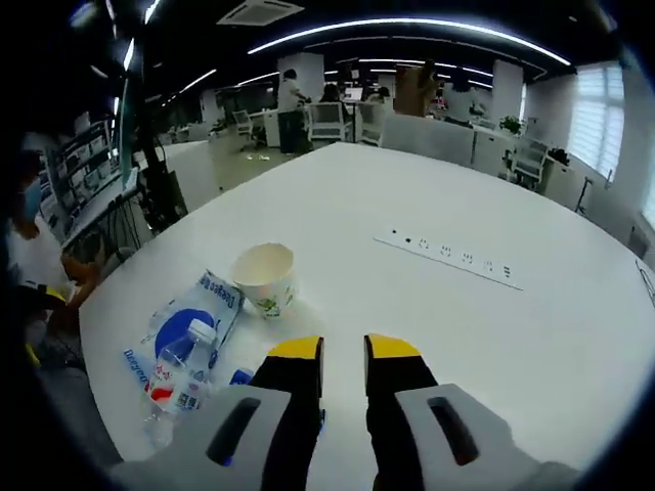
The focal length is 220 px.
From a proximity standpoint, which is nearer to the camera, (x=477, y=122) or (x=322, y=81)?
(x=477, y=122)

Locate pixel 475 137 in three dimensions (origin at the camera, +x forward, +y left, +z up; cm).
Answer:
(213.4, -176.6, 131.2)

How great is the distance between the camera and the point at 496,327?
0.22 m

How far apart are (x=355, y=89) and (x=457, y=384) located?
3.63 m

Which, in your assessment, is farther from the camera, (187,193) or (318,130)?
(318,130)

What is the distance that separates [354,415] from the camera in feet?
0.52

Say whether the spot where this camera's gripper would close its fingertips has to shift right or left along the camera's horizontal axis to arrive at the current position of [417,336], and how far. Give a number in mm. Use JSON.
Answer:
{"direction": "right", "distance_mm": 83}

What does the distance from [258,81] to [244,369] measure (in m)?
5.87

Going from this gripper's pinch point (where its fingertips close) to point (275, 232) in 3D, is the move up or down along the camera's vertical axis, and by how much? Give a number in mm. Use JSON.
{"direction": "up", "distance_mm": 69}

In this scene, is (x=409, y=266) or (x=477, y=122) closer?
(x=409, y=266)

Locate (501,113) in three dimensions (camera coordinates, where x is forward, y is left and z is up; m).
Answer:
(3.413, -3.997, 3.088)

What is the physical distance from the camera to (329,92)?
2.50 meters

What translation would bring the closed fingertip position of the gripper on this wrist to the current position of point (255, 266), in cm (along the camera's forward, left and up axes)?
(9.8, 10.2, 2.6)

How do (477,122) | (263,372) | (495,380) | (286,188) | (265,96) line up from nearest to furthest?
(263,372) < (495,380) < (286,188) < (477,122) < (265,96)

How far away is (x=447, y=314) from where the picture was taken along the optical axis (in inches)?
9.68

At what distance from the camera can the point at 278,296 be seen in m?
0.22

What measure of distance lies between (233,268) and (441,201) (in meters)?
0.48

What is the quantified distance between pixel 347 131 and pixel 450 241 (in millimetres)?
2817

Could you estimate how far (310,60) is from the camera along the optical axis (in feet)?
13.15

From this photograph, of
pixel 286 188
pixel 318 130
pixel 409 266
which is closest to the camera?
pixel 409 266

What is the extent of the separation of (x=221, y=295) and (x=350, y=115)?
131.66 inches

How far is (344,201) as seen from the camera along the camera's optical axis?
0.48m

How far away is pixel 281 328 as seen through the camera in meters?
0.24

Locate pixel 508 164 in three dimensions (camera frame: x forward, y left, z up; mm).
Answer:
(2078, -2264, 1005)

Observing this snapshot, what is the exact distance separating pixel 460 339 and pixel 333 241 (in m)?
0.25

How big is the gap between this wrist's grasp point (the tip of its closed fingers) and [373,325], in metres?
0.13

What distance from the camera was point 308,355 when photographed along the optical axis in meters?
0.08
